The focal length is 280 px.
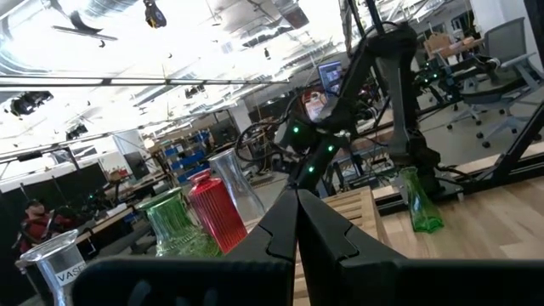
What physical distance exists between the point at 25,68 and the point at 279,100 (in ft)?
13.08

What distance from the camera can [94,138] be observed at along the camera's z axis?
4.75 meters

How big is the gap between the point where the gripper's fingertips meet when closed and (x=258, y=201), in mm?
363

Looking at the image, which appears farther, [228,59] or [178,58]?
[228,59]

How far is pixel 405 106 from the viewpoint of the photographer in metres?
0.63

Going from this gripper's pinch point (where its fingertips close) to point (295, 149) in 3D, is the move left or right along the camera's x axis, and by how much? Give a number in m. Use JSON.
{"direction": "right", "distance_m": 0.034}

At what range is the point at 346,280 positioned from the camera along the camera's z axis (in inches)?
2.18

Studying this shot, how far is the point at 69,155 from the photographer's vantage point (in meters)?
4.48

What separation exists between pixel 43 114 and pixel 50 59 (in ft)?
5.40

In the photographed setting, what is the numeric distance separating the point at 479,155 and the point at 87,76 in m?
4.99

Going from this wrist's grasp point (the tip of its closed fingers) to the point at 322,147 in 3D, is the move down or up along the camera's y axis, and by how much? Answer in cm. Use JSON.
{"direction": "up", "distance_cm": 3.5}

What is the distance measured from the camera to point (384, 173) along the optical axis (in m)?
2.68

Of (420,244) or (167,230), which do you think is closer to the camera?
(167,230)

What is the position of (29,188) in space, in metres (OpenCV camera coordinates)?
(-3.171, 0.427, 3.530)

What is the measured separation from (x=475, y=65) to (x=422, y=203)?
1301 millimetres

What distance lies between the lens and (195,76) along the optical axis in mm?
5433

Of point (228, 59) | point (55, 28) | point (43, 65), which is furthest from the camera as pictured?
point (228, 59)

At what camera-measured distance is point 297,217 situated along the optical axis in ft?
0.27

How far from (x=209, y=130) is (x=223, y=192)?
543.1 centimetres

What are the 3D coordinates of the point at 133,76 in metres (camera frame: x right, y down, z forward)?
(-2.322, -1.308, 4.511)

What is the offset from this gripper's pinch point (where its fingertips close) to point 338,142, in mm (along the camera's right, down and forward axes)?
(124, -46, 461)

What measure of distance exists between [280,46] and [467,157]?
4.10 meters

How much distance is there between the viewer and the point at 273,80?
18.804ft

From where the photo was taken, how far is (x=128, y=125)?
515.6cm

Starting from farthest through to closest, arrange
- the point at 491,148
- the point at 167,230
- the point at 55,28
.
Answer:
1. the point at 55,28
2. the point at 491,148
3. the point at 167,230

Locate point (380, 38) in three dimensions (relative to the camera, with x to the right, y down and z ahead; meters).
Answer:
(0.235, -0.257, 0.602)
